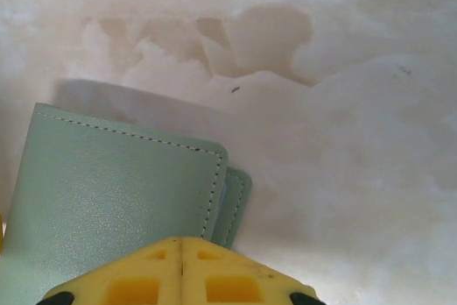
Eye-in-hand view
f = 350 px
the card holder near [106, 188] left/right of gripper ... Left.
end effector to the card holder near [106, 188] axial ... 2.4 centimeters.
